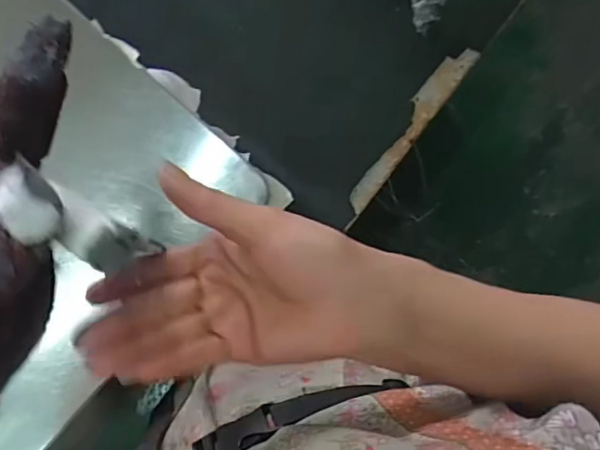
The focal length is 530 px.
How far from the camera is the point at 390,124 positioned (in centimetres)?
73.9

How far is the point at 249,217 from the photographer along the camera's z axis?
26.3cm

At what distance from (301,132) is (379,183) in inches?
5.07

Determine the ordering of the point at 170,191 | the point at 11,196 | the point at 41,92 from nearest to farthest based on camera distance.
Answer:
the point at 11,196
the point at 41,92
the point at 170,191

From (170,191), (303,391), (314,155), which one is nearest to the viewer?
(170,191)

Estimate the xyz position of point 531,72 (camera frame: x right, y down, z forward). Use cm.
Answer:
(55.1, -36.4, 126.6)

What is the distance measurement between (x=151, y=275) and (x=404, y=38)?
58.2cm

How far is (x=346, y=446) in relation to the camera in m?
0.25

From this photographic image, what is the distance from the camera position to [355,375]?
0.37 meters

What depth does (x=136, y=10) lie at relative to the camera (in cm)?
71.7

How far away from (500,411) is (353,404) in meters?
0.09

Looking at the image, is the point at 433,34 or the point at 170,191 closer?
the point at 170,191

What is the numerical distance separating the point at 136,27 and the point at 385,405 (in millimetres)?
611

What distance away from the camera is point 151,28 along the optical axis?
72.2 cm

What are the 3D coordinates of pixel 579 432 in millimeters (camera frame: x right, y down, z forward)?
(114, 85, 215)

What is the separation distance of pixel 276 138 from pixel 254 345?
48.6 centimetres

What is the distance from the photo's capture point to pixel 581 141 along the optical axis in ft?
4.23

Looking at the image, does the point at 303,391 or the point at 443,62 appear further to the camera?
the point at 443,62

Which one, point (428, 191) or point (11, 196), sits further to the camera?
point (428, 191)

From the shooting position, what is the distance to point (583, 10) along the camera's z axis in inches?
60.00

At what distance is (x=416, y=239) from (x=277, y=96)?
2.051ft

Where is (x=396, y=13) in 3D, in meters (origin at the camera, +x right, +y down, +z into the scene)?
(0.136, -0.296, 0.747)

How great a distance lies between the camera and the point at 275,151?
0.72 meters
